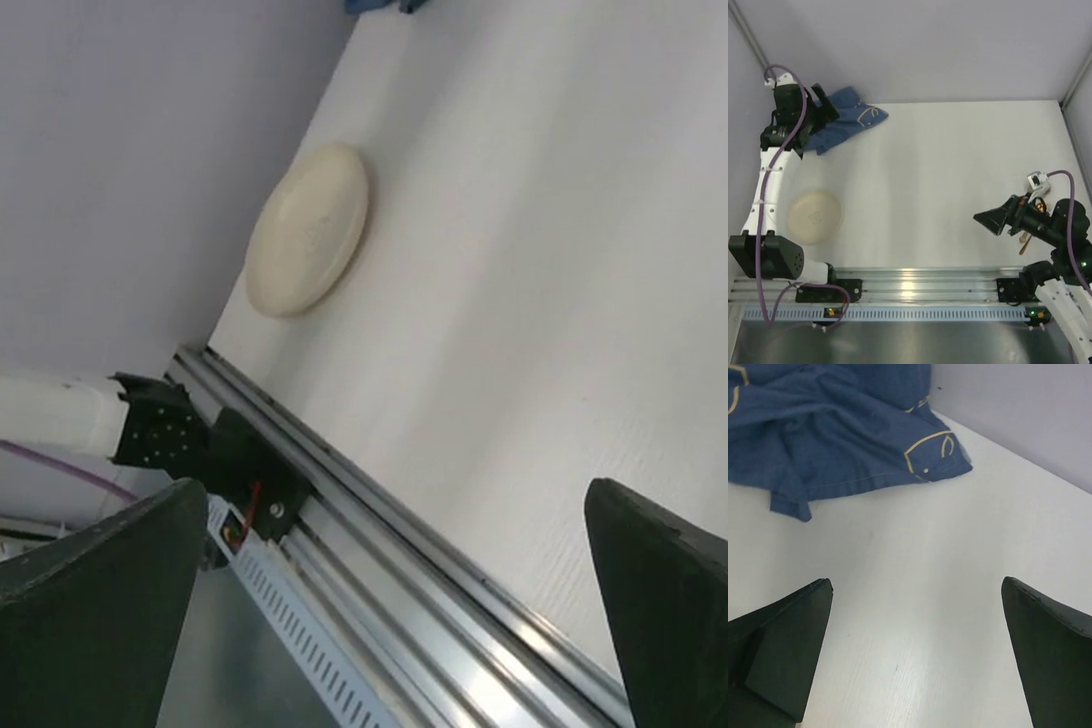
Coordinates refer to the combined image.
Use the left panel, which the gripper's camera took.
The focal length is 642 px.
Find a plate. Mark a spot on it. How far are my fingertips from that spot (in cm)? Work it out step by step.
Where the fingertips would meet: at (395, 484), depth ≈ 14.9 cm
Plate: at (309, 228), depth ≈ 69.9 cm
Ahead = object depth - fingertip depth = 69.9 - 14.9 = 55.0 cm
Right of the fingertips ≈ -10.8 cm
Down from the fingertips ≈ -20.4 cm
Straight-line distance = √(ahead² + right² + down²) = √(55.0² + (-10.8)² + (-20.4)²) = 59.6 cm
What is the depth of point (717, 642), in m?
0.088
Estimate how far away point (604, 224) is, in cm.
41.9
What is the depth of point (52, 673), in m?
0.083
